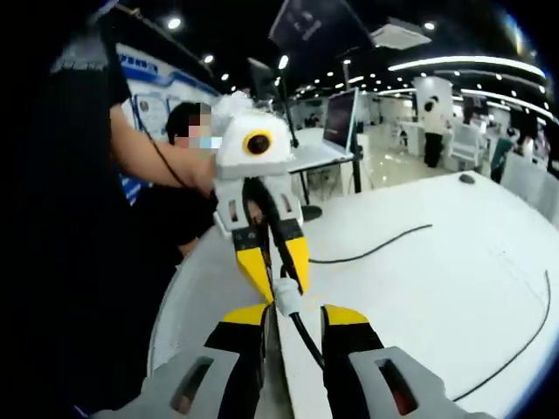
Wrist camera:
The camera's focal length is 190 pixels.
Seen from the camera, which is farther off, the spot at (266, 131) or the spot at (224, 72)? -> the spot at (224, 72)
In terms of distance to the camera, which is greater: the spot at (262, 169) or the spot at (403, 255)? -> the spot at (403, 255)
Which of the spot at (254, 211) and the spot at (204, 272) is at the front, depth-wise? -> the spot at (254, 211)
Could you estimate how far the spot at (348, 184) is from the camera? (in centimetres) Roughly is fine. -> around 204 cm
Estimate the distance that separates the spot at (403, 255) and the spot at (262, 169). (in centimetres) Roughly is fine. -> around 37 cm
